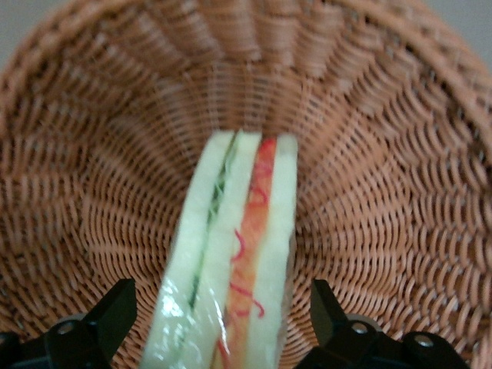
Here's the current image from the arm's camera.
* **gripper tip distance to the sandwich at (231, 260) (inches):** 1.8
